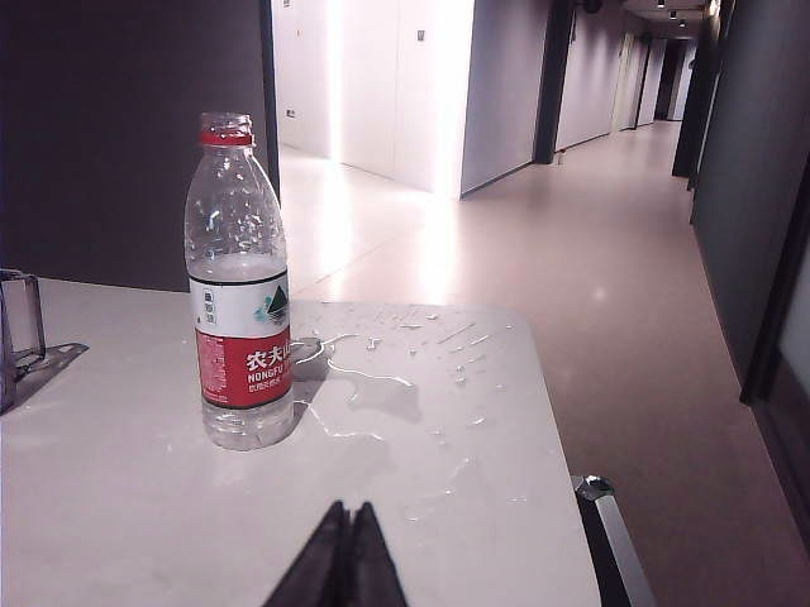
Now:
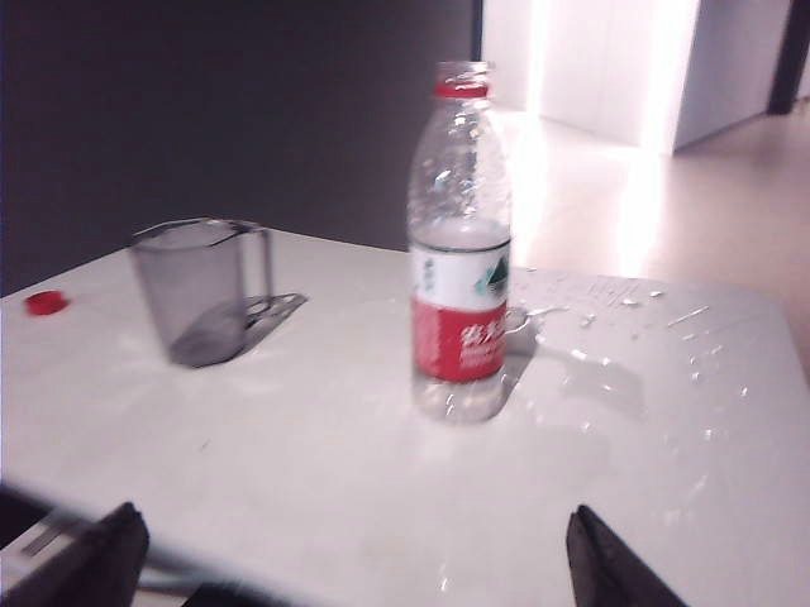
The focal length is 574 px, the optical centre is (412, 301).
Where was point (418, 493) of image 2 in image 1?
[210, 518]
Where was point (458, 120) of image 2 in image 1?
[226, 165]
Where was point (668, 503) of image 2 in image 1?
[435, 486]
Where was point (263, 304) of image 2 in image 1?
[35, 355]
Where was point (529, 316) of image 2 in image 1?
[323, 345]
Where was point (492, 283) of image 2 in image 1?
[272, 312]
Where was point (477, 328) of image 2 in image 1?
[261, 354]
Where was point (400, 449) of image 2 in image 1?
[192, 480]
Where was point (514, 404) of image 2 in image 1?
[306, 422]
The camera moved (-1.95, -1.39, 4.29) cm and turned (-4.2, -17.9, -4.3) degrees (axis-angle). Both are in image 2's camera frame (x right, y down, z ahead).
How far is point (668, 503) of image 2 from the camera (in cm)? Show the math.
In image 1: (435, 486)
Lens distortion: small
Without the rotation = (435, 486) rotated by (4.2, 17.9, 4.3) degrees = (607, 458)
Shift in x = 607 − 668 = -61 px
Pixels from centre = 607 − 412 = 195 px
Depth = (focal length × move right − pixels from centre × move ahead) ÷ shift = (574 × (-1.95) − 195 × 4.29) ÷ (-61) = (-1119.3 − 836.55) ÷ (-61) = -1955.85 ÷ (-61) = 32.1 cm
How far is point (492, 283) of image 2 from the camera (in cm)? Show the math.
In image 1: (272, 312)
Lens distortion: small
Without the rotation = (272, 312) rotated by (4.2, 17.9, 4.3) degrees = (455, 266)
Shift in x = 455 − 492 = -37 px
Pixels from centre = 455 − 412 = 43 px
Depth = (focal length × move right − pixels from centre × move ahead) ÷ shift = (574 × (-1.95) − 43 × 4.29) ÷ (-37) = (-1119.3 − 184.47) ÷ (-37) = -1303.77 ÷ (-37) = 35.2 cm
